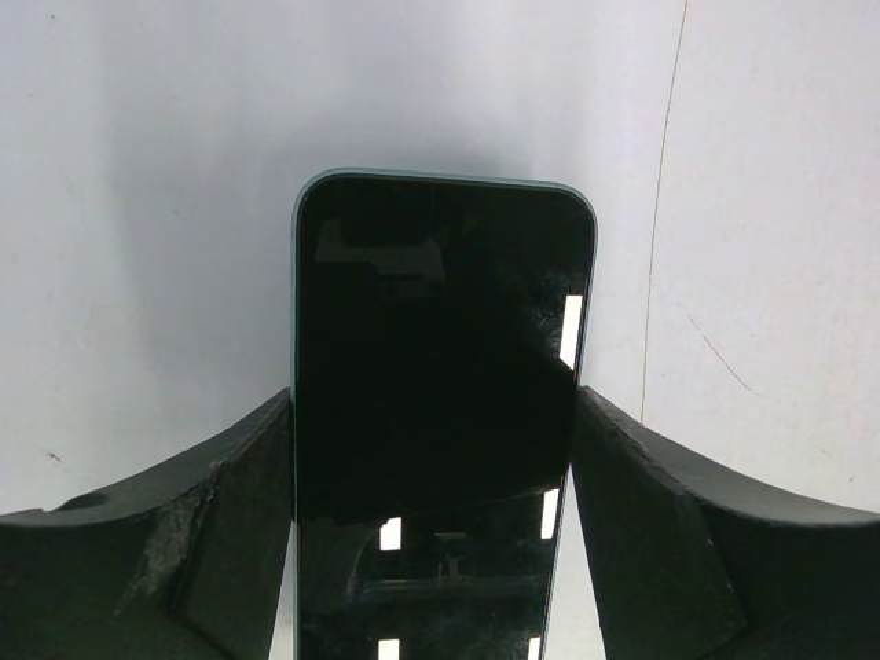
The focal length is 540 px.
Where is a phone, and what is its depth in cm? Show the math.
Location: (442, 288)
Opposite edges: (295, 414), (573, 418)
Apparent size = sqrt((573 - 295)^2 + (418 - 414)^2) = 278 px
Real size: about 7.0 cm
Distance = focal length * real size / apparent size = 540 * 7.0 / 278 = 13.6 cm
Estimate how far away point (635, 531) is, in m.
0.099
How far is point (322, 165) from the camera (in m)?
0.137
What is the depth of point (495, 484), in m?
0.139
